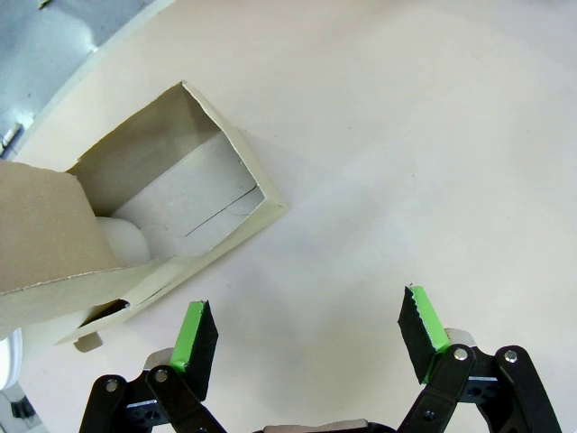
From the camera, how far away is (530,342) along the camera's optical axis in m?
0.210

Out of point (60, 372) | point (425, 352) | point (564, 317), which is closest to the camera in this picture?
point (425, 352)

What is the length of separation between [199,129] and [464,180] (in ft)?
0.667

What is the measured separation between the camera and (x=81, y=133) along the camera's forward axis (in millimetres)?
274

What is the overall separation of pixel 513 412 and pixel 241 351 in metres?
0.209

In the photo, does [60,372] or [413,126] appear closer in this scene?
[413,126]

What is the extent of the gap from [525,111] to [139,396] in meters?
0.323

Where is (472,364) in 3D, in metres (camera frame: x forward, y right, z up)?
(0.078, 0.054, -0.042)

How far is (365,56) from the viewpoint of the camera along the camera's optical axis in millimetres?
241

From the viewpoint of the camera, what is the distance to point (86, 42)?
1.371 meters

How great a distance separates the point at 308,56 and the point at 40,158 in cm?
29.8

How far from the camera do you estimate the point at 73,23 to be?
55.24 inches

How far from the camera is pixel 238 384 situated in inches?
9.43

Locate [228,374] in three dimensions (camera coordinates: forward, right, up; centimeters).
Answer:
(24.1, -4.8, -12.3)

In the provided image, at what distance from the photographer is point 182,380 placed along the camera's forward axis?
0.287ft

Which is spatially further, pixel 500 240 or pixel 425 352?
pixel 500 240

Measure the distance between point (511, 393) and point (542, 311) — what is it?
20.8 centimetres

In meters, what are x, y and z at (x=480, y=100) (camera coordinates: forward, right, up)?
(0.227, 0.159, 0.100)

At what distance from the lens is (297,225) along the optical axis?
241mm

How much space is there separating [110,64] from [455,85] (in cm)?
32.7

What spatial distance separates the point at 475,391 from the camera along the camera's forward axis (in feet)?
0.266

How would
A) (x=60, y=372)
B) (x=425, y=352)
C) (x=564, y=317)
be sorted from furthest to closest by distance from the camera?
(x=60, y=372) → (x=564, y=317) → (x=425, y=352)
